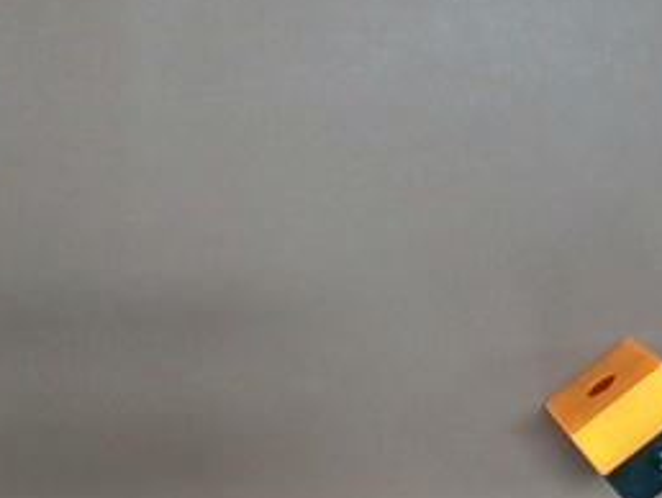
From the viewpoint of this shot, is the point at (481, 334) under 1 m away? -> yes
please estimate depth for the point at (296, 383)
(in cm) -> 66.1 cm
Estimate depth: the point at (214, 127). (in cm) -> 64.1 cm
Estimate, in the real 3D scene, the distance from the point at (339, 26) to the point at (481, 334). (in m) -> 0.218 m
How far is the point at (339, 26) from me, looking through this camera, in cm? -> 63.4 cm
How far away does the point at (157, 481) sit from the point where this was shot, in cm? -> 66.8 cm
